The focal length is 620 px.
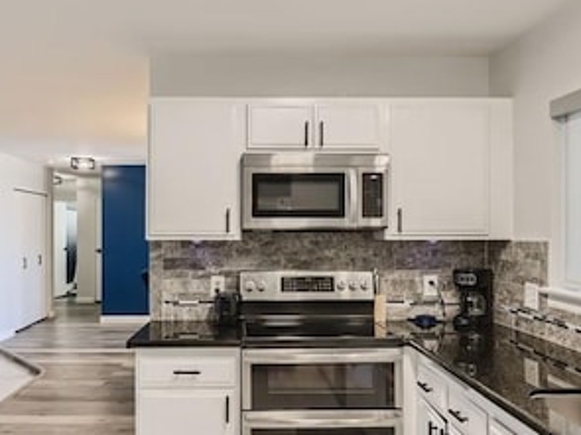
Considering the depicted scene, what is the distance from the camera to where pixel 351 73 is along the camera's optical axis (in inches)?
140

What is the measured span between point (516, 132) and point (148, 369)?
2.23 m

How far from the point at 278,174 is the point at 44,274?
737 cm

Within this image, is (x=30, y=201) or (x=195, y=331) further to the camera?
(x=30, y=201)

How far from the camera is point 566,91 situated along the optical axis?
9.43 ft

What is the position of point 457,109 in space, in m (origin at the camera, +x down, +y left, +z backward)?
(-0.57, -0.87, -3.36)

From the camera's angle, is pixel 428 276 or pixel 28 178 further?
pixel 28 178

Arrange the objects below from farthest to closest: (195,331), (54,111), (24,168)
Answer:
(24,168)
(54,111)
(195,331)

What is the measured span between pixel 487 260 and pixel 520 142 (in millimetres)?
702

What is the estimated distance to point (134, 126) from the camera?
578 cm

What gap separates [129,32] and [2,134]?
3.77 metres

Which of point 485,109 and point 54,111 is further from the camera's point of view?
point 54,111

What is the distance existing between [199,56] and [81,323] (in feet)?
21.8

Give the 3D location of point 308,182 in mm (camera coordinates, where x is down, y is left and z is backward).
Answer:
(-180, -82, -3229)

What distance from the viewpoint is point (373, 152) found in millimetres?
3296

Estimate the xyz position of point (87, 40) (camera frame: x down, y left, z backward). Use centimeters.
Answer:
(-93, 107, -320)

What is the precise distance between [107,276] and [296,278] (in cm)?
606

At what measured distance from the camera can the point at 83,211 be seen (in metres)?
10.9

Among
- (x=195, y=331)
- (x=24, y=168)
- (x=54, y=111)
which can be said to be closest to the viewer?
(x=195, y=331)

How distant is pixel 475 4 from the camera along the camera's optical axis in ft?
9.29

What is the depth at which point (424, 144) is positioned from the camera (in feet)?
11.0

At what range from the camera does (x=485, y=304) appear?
11.5ft

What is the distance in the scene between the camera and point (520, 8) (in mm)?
2892
